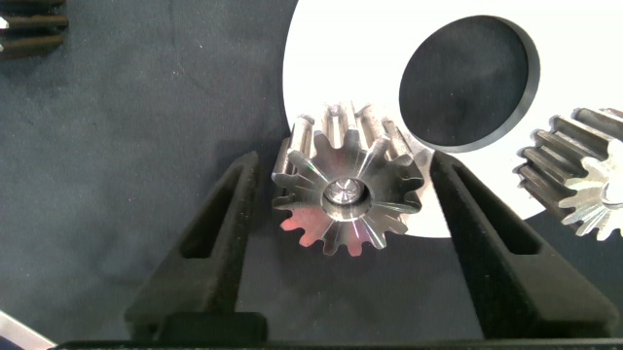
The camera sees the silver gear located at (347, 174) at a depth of 4.0 in.
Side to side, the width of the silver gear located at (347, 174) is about 1.9 in.
